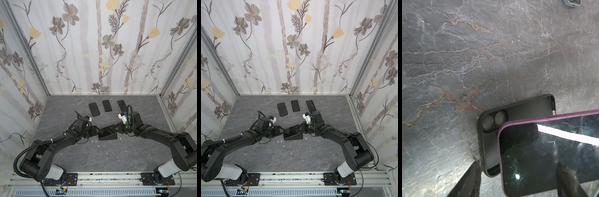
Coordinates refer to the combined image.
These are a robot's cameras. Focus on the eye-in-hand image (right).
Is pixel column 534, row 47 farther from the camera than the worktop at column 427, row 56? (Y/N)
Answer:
Y.
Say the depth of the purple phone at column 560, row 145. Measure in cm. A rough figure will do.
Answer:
Around 12 centimetres.
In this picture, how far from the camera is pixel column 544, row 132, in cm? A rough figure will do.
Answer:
Around 12 centimetres.
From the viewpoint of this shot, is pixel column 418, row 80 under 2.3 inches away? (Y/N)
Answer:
N.
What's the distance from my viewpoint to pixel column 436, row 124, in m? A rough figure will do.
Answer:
Around 0.13 metres.
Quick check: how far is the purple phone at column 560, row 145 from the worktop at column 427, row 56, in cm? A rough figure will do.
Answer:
Around 15 centimetres.
